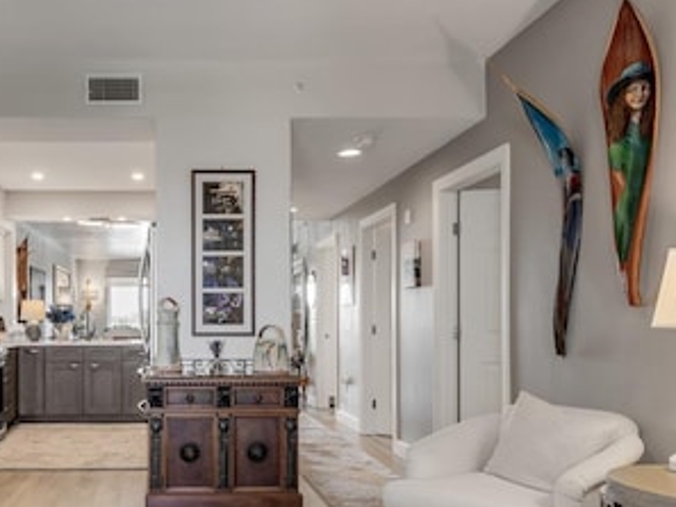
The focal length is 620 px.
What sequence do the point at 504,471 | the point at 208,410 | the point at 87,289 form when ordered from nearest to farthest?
the point at 504,471 → the point at 208,410 → the point at 87,289

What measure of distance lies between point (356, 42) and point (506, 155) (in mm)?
1067

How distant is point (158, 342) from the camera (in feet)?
11.3

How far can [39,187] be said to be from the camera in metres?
6.28

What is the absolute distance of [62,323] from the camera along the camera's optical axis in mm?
7018

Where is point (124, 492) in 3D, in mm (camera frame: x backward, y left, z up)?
(-3679, 1359, -1535)

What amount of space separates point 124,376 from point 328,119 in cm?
376

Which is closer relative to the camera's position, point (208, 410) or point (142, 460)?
point (208, 410)

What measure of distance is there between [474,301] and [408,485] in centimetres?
236

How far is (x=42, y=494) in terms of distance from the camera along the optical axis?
3.49 m

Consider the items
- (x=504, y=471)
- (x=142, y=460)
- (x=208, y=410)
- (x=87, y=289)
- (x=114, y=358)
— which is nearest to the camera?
(x=504, y=471)

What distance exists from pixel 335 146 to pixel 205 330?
1.72m

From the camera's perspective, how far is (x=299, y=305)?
9417 millimetres

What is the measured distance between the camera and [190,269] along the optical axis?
3.71 meters

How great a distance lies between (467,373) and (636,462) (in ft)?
7.14

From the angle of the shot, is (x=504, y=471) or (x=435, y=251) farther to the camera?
(x=435, y=251)

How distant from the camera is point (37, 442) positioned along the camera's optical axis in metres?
5.00

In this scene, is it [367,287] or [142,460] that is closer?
[142,460]

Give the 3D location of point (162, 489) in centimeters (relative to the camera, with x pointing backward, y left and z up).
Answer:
(-311, 93, -126)

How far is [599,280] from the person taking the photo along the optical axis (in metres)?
3.10

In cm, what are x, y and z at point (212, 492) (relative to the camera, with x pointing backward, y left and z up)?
(-317, 67, -128)

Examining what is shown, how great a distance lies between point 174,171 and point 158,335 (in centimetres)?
100

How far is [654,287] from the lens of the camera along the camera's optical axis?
9.19 ft
